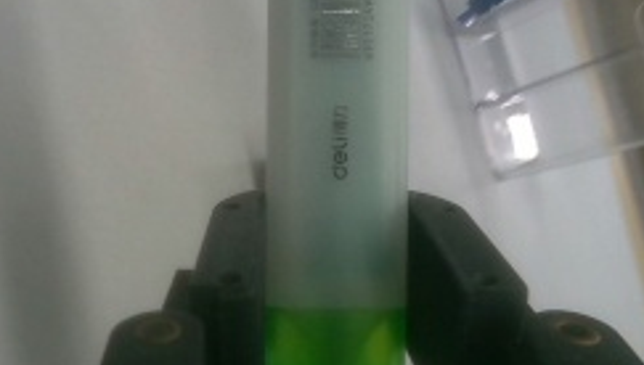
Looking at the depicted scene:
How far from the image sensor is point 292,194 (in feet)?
0.262

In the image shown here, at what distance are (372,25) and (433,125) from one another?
0.690 feet

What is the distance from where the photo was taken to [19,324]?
0.136 metres

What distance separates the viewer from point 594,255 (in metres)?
0.384

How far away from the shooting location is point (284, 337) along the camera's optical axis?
0.079 meters

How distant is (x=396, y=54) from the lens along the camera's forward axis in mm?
83

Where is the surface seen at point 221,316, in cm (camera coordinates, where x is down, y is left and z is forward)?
(1.6, 1.2, 6.6)

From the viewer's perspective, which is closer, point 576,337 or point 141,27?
point 576,337

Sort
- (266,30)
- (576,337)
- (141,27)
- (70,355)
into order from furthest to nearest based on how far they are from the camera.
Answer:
(266,30)
(141,27)
(70,355)
(576,337)

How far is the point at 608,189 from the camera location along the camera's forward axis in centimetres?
42.6

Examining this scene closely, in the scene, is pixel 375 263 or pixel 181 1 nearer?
pixel 375 263

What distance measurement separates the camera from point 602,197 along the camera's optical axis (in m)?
0.415

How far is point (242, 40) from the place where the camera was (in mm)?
211

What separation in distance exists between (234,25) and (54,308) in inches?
4.65

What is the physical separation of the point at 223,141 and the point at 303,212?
12.1cm

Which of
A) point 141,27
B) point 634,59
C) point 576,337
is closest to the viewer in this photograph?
point 576,337

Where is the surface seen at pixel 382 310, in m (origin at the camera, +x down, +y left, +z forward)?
(0.018, -0.008, 0.079)

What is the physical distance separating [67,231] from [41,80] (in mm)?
43

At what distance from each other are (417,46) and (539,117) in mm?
70

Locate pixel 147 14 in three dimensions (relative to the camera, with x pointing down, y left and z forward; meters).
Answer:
(-0.054, 0.057, 0.184)

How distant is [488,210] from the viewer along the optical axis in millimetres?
305

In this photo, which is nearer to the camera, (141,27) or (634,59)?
(141,27)

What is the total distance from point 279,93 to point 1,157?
9.8 cm
